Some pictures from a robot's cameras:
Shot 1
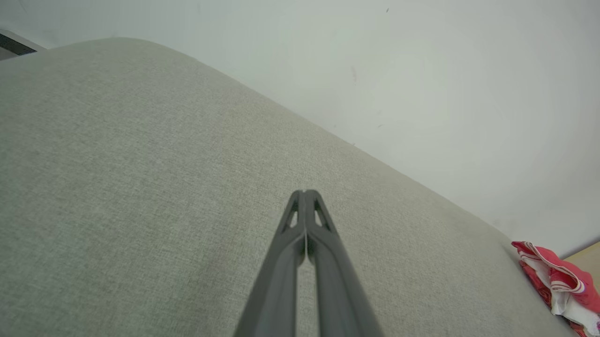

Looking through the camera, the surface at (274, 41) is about 61.4 cm away.
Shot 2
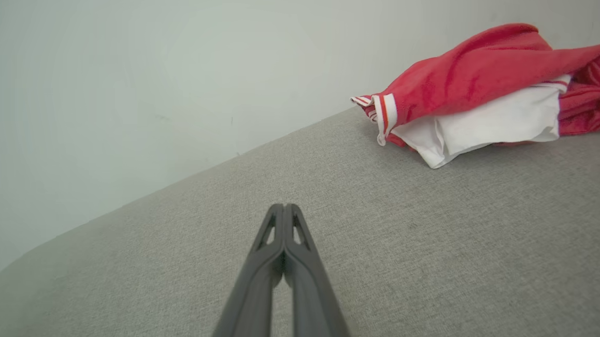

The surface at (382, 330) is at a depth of 15.2 cm.
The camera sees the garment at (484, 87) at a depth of 20.8 cm.
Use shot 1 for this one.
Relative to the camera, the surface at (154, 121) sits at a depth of 22.6 cm.
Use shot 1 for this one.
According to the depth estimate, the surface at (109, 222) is 14.3 cm from the camera.
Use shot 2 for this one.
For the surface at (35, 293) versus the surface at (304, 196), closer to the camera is the surface at (304, 196).
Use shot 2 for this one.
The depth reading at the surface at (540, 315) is 13.2 cm.
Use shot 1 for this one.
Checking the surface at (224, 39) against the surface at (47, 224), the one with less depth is the surface at (47, 224).
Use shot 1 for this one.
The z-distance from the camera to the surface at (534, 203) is 86.6 cm.
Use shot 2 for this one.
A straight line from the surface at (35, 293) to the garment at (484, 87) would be 62.1 cm long.
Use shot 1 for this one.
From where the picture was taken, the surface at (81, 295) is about 11.3 cm away.
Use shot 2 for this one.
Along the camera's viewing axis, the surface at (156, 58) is 59.9 cm out.
